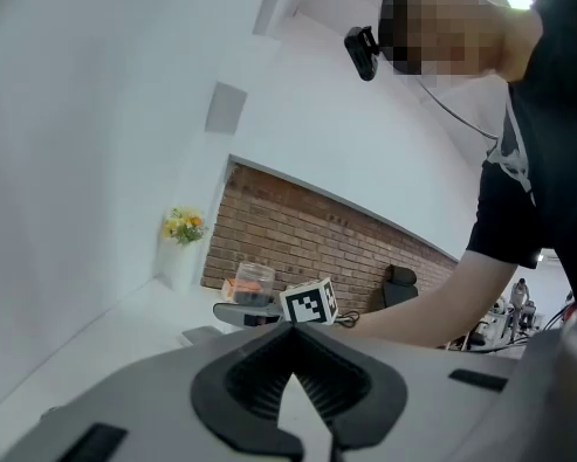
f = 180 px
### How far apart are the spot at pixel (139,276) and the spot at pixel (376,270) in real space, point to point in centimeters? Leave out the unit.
148.3

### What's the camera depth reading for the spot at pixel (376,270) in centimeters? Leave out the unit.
132.2

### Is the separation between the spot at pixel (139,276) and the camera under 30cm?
no

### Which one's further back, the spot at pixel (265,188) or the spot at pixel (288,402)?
spot at pixel (265,188)

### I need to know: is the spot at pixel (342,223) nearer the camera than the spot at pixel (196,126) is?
no

